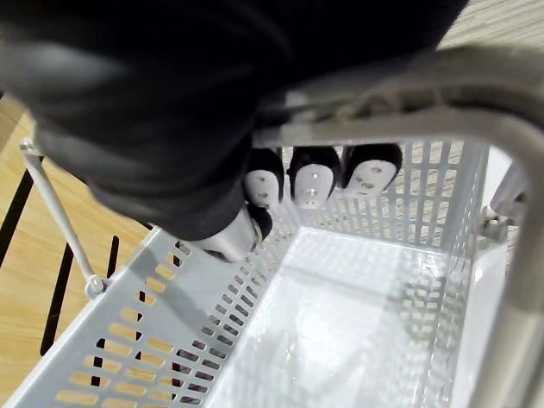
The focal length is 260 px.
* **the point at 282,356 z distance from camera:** 0.30 meters
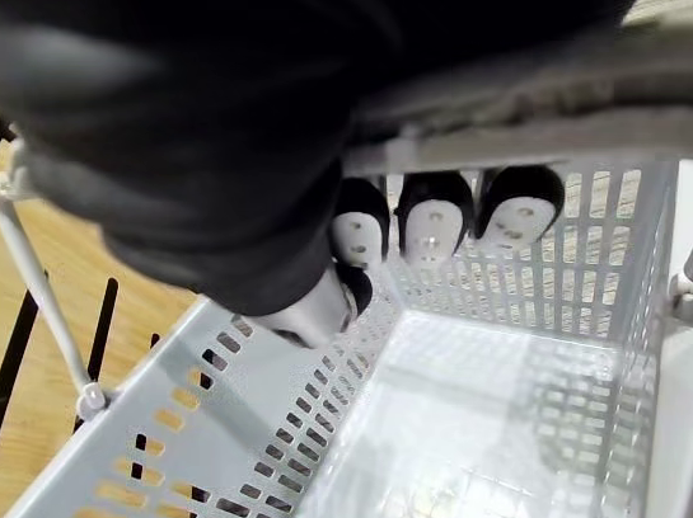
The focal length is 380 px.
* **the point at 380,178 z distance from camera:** 0.09 meters
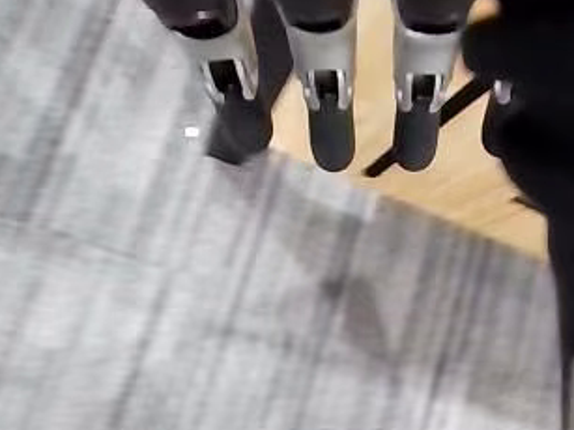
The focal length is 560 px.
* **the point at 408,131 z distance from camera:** 0.18 meters
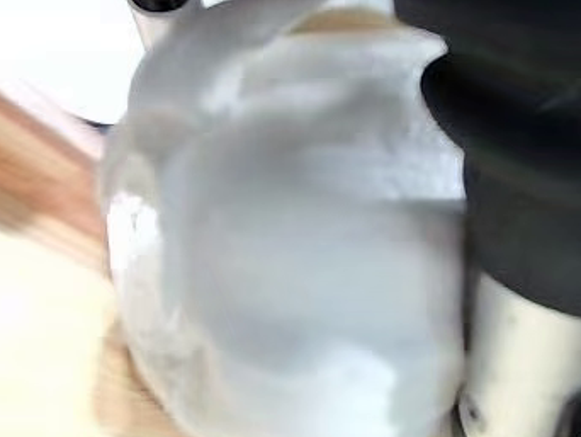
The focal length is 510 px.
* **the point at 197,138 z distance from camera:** 0.09 meters
